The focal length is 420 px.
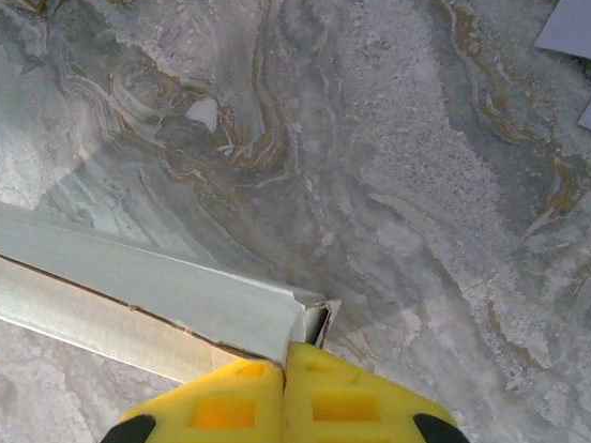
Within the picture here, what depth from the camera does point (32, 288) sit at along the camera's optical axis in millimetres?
106

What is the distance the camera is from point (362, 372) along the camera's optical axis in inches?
3.12

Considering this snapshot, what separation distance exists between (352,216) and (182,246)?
10.0 cm

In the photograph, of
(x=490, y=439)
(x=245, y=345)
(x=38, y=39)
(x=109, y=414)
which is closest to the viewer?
(x=245, y=345)

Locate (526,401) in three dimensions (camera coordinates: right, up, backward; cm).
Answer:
(11.3, -8.8, -21.0)

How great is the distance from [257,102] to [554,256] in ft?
0.58

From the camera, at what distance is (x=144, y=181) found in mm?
250

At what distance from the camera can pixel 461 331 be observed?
0.710 feet

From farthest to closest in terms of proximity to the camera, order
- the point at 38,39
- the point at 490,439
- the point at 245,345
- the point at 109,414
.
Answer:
the point at 38,39, the point at 109,414, the point at 490,439, the point at 245,345

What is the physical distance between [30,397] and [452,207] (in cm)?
27.1

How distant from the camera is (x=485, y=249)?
0.22 meters

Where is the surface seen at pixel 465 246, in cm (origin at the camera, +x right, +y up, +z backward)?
(8.8, -1.3, -22.0)

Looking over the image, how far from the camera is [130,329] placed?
0.10 m

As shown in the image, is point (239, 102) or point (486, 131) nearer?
point (486, 131)

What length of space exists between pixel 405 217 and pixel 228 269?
0.10m

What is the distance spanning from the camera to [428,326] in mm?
219

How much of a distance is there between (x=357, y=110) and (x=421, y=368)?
14.2cm

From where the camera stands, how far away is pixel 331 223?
23.1 cm

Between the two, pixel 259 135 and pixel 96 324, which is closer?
pixel 96 324

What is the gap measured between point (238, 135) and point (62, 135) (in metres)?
0.12

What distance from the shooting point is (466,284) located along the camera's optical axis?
0.715 feet

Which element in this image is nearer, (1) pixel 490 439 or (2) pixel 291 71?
(1) pixel 490 439

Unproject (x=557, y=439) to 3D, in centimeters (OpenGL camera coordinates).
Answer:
(12.5, -10.4, -20.6)
